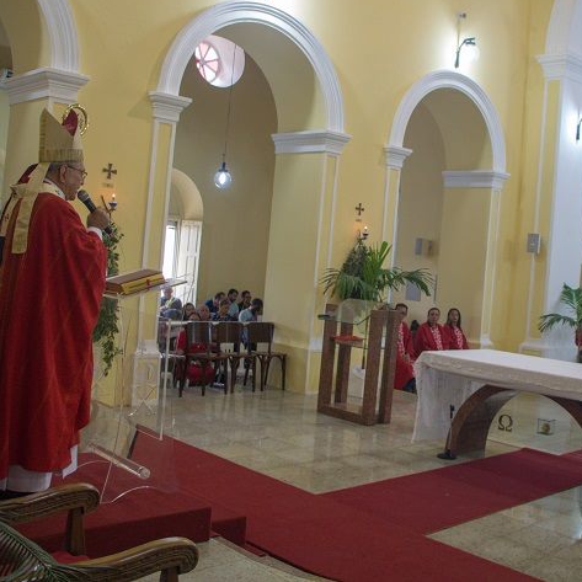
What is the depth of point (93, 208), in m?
4.160
